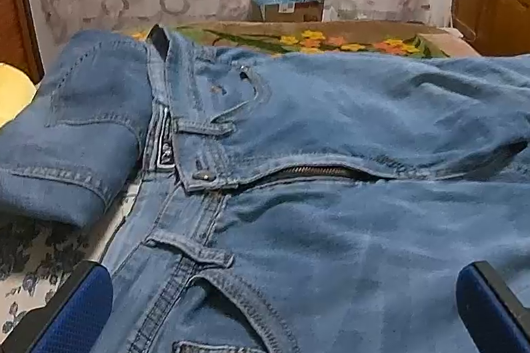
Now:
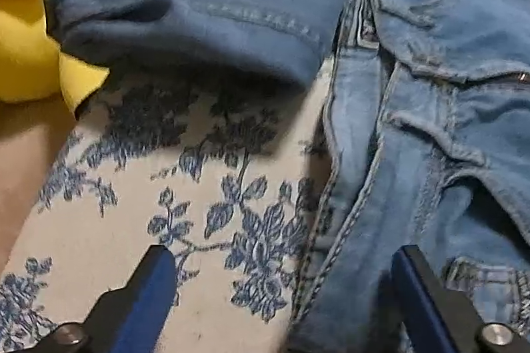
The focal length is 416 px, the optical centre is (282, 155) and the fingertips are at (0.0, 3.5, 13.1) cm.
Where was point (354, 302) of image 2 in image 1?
out of view
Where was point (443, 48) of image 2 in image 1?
[233, 154]
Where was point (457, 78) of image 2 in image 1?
[229, 186]
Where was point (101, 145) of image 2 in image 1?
out of view
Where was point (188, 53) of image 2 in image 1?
[11, 212]
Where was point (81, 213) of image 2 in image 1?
out of view
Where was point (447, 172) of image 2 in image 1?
[191, 274]
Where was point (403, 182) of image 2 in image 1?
[137, 291]
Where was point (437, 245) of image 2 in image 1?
[171, 332]
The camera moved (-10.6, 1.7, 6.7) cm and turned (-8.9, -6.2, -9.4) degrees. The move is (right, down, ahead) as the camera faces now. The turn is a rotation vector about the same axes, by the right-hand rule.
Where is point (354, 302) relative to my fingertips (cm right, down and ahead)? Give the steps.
In image 1: out of view, so can't triangulate
Depth ≈ 12.3 cm
Right of the camera ≈ 2.3 cm
Down from the camera ≈ 4.6 cm
Offset = (right, down, depth) − fingertips = (2.3, 4.6, 12.3) − (0.0, 3.5, 13.1) = (2.3, 1.1, -0.8) cm
If I closed now, would that point be between the fingertips? maybe
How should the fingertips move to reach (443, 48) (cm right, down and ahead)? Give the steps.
In image 1: (233, 154)
Lens distortion: too large to triangulate
Depth ≈ 25.5 cm
Right of the camera ≈ 10.7 cm
Down from the camera ≈ -7.1 cm
Offset = (right, down, depth) − fingertips = (10.7, -7.1, 25.5) − (0.0, 3.5, 13.1) = (10.7, -10.6, 12.4) cm
If I closed now, would that point be between the fingertips? no
